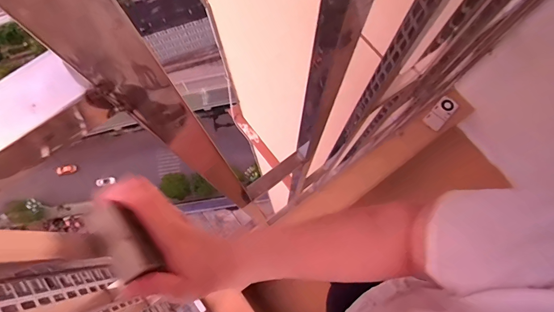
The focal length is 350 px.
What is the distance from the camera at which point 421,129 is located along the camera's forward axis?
147.7 centimetres

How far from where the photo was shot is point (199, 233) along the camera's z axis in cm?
35.3

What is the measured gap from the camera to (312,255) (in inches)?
17.17

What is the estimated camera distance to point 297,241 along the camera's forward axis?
445 millimetres

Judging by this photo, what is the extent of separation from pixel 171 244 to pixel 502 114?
60.34 inches

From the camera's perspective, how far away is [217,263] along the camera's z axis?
1.157ft

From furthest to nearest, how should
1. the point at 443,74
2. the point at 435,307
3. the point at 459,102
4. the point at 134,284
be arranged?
the point at 459,102 → the point at 443,74 → the point at 435,307 → the point at 134,284

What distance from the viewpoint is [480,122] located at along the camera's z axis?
153.0 cm

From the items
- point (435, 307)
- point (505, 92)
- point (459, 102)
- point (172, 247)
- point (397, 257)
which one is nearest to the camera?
point (172, 247)

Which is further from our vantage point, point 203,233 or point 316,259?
point 316,259

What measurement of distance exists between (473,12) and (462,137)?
122.5 centimetres

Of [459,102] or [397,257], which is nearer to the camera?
[397,257]

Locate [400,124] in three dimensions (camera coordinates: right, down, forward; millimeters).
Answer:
(512, -132, 1452)

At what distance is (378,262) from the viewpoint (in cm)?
41.9

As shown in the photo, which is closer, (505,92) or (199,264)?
(199,264)

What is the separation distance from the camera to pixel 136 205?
30.9 cm

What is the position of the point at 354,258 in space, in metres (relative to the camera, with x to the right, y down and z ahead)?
(0.094, 0.124, 0.426)

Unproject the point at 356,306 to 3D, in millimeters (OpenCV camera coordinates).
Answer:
(116, 218, 510)

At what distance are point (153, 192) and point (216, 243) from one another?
0.282ft

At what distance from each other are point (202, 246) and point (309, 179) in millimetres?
679

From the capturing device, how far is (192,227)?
34.8 centimetres

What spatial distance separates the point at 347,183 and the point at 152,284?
4.206ft

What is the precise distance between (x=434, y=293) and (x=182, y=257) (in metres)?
0.270
